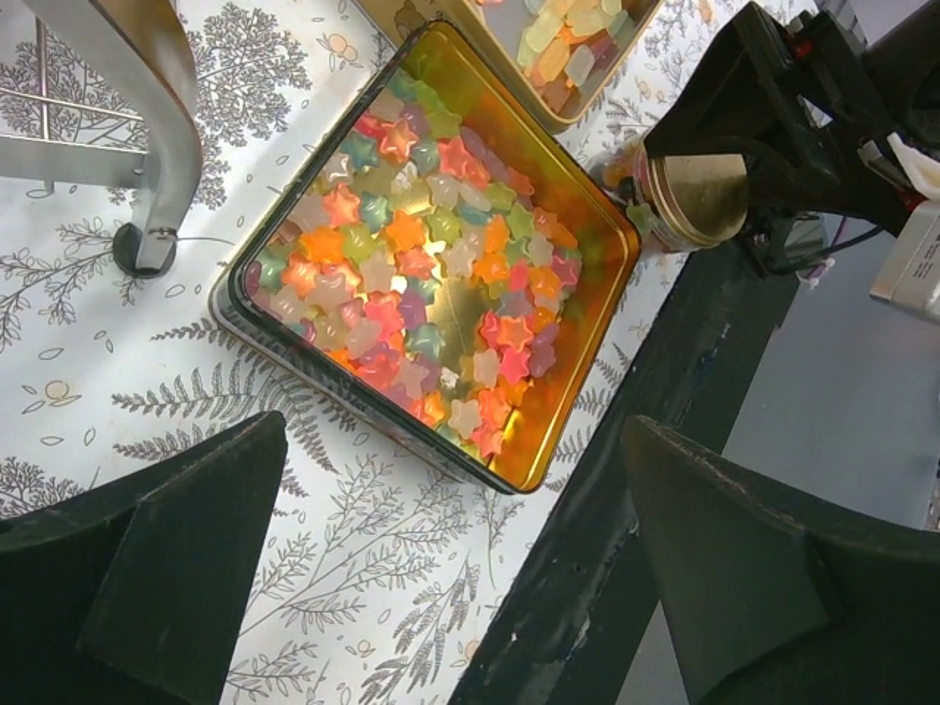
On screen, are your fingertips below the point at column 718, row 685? No.
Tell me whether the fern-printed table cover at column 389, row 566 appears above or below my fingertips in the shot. In the shot, the fern-printed table cover at column 389, row 566 is below the fingertips.
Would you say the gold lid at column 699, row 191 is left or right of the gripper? It's right for the gold lid at column 699, row 191.
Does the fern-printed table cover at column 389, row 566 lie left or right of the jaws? Left, judging by the image.
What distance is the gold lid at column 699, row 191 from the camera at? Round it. Around 34 cm.
